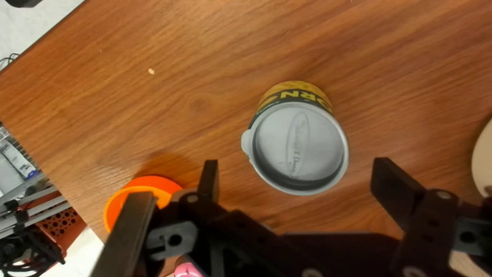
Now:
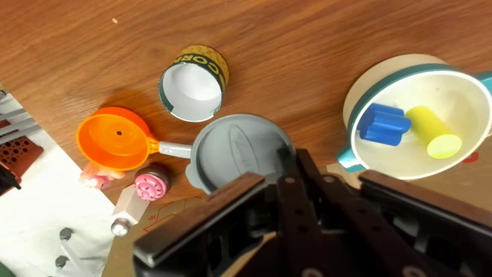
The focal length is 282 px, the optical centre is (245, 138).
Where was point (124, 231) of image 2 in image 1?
out of view
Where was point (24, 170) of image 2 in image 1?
[70, 243]
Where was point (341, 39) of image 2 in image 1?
[459, 61]
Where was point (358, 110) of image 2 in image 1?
out of view
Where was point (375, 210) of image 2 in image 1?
on the gripper
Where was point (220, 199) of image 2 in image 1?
on the gripper
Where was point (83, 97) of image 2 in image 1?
[116, 166]
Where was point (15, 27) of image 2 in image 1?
[46, 91]
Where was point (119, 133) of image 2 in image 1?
hidden
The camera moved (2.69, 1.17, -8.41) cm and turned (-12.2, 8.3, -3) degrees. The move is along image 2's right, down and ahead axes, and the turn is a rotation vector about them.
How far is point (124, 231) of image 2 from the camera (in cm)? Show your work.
Match in image 1: out of view, so can't triangulate
Estimated depth ≈ 38.9 cm
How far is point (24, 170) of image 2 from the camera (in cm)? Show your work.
Match in image 1: (70, 243)
Lens distortion: small
With the camera's turn undone = (70, 243) rotated by (12.2, -8.3, 3) degrees = (15, 176)
Shift in x = 15 - 24 = -9 px, too small to triangulate
Estimated depth ≈ 132.7 cm
